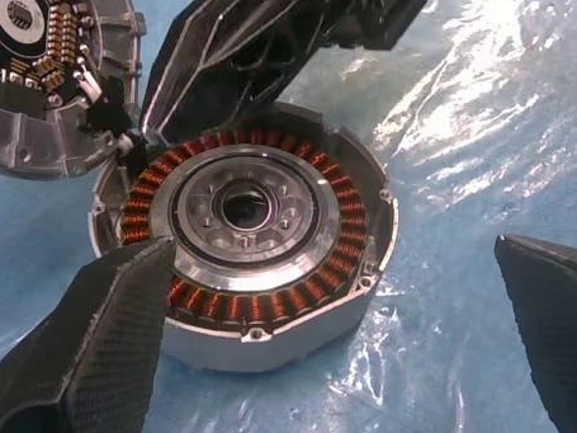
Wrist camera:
How far is the housing at [242, 236] from the spot at [239, 28]? Answer in centimeters.
around 6.2 centimeters

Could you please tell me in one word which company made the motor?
Unknown

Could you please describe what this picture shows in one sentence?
An opened motor with a ring of copper coils sits in a grey metal housing on a shiny blue surface, with another grey part at the upper left and dark gripper fingers around the edges.

Checking: how far is the housing at [242, 236] from my camera right now? Answer in centimeters.
around 15.1 centimeters

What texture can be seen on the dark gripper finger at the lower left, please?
It has fine ridges along its surface.

